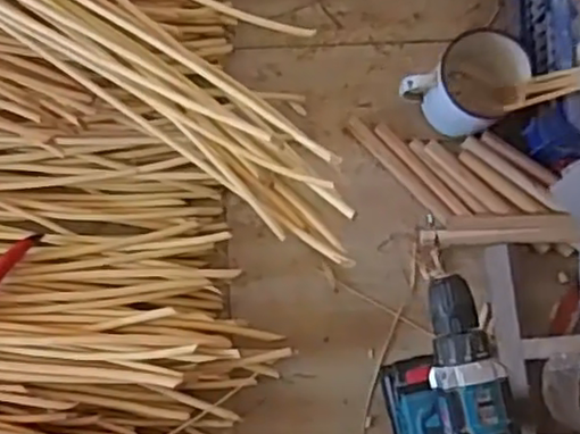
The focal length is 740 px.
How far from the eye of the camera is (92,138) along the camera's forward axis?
755 mm

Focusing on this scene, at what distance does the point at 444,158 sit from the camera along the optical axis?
82.2 centimetres

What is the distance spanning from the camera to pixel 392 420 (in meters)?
0.762

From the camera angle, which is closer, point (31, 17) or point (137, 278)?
point (31, 17)

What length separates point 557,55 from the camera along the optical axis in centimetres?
73.6

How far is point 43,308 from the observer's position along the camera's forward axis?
73.2 cm

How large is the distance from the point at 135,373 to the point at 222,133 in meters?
0.252

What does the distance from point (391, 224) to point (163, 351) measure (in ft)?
0.958

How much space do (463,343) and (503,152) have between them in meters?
0.286

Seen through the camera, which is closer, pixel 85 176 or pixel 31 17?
pixel 31 17

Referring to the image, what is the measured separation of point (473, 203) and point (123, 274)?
381mm

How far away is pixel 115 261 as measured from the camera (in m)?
0.753

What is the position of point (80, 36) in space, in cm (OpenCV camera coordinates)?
(-17.3, -14.7, 60.5)

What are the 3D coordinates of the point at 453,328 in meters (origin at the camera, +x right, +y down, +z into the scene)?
(0.131, 0.092, 0.612)

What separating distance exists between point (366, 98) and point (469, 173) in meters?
0.141

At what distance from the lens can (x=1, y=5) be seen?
24.22 inches

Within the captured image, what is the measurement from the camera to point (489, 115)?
823 millimetres

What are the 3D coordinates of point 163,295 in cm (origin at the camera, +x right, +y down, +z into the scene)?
(-13.2, 8.2, 75.6)

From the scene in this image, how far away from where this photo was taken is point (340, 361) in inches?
31.19

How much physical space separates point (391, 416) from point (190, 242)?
0.895 ft
